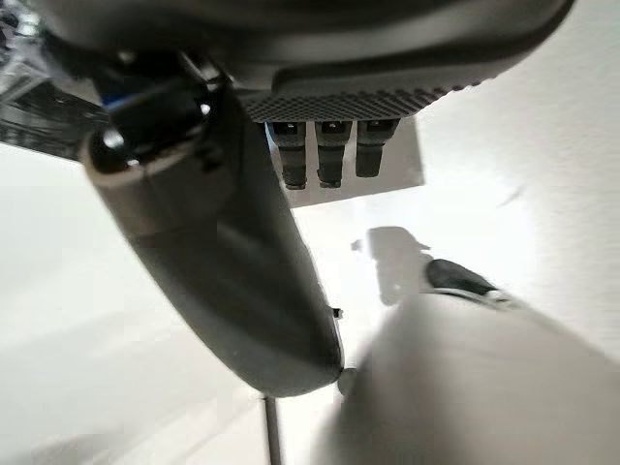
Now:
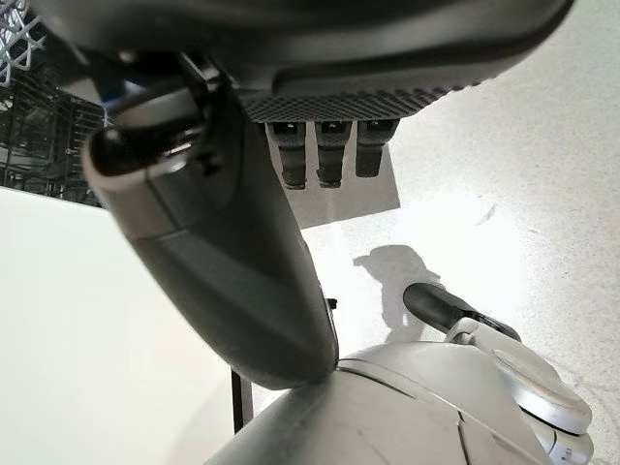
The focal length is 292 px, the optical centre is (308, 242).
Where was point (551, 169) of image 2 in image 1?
[583, 150]
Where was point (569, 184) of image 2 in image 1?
[599, 167]
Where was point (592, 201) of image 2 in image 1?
out of view
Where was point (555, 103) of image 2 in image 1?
[591, 82]
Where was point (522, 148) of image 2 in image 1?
[555, 128]
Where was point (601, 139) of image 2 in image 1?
out of view
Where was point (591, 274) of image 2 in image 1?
[613, 257]
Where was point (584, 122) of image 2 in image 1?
out of view
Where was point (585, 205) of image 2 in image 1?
[613, 189]
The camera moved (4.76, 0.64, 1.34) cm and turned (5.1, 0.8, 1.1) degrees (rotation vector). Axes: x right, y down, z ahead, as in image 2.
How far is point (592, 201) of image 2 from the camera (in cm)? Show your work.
In image 1: out of view, so can't triangulate
Depth ≈ 56.0 cm
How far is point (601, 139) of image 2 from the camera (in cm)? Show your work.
In image 1: out of view, so can't triangulate
Depth ≈ 56.7 cm
